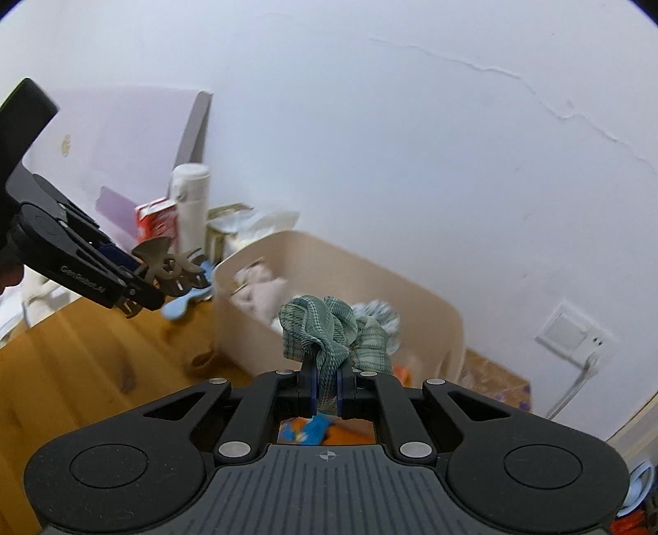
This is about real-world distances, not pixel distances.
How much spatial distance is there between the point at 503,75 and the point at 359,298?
16.61 inches

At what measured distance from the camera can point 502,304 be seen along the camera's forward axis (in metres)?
0.475

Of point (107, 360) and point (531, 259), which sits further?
point (531, 259)

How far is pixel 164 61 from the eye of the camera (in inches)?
21.25

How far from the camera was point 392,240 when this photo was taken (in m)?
0.523

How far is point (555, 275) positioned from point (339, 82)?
48.5 centimetres

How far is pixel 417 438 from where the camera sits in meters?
0.061

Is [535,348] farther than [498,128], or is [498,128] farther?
[535,348]

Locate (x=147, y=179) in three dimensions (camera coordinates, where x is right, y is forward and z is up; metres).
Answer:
(-0.426, 0.600, 0.259)

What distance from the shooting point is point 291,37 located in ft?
1.371

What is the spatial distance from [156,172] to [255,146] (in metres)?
0.249

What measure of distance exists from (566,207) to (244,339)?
19.59 inches

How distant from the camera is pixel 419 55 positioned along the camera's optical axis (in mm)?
358

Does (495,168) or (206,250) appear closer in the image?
(495,168)

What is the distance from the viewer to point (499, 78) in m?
0.322

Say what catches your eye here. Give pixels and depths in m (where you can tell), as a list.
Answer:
- bin (435, 321): 0.429 m
- crumpled green checked cloth (332, 329)

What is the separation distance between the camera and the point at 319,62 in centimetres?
42.6

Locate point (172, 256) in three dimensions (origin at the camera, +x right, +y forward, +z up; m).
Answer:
(-0.131, 0.234, 0.028)
